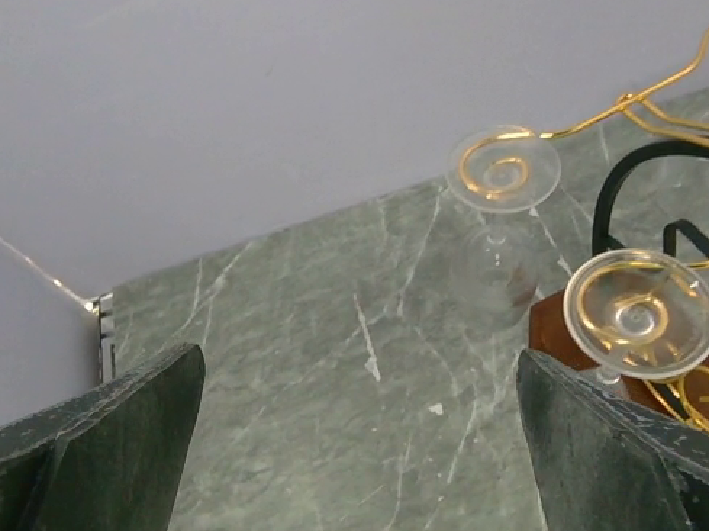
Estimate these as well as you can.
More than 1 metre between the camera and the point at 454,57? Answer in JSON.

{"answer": false}

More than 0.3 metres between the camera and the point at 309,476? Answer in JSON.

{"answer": true}

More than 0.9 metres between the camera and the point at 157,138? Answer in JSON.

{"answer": false}

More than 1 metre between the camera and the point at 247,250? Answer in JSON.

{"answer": false}

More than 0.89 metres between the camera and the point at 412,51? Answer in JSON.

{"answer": false}

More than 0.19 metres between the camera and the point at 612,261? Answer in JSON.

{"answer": true}

